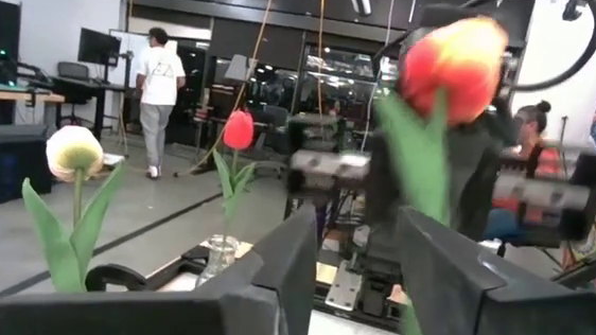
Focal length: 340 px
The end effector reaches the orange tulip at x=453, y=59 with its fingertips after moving 4 cm to the right, 5 cm up and 4 cm forward.
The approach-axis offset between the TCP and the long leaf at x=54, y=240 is 10 cm.
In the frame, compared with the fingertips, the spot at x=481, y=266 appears lower.
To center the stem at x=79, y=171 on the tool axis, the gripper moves 19 cm to the left and 3 cm down.
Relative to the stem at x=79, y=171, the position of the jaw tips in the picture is lower.
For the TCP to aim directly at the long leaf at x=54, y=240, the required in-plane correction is 20 cm to the left and 7 cm down.
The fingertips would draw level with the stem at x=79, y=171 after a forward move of 13 cm.
